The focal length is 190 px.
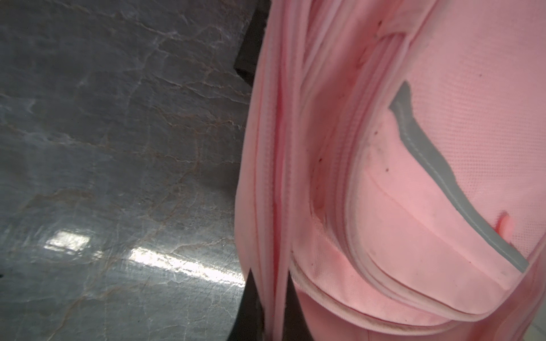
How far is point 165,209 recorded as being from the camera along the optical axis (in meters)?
0.116

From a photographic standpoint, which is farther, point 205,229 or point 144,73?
point 205,229

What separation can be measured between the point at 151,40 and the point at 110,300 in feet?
0.455

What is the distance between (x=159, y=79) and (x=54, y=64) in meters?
0.041

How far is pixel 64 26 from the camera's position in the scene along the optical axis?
0.280 ft

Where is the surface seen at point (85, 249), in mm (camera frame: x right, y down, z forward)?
(-103, 41, 102)

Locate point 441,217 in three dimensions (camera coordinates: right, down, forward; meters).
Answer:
(0.089, 0.025, 0.104)

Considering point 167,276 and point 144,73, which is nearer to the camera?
point 144,73

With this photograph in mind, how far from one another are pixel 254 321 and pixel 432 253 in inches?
4.16

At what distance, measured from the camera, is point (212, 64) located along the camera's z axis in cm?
11.3

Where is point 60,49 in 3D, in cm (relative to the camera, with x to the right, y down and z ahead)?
(-9.8, -5.0, 8.6)

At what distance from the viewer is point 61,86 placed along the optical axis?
0.290 feet

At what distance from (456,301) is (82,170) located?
22.8 cm

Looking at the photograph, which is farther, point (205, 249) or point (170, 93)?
point (205, 249)

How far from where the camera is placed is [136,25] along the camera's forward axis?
0.096 m

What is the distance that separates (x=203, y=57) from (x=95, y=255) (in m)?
0.120

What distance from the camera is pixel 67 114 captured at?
0.298 feet

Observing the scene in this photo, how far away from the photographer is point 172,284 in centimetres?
12.4

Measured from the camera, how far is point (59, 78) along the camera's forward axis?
88 mm

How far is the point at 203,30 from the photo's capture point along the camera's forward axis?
0.353 feet
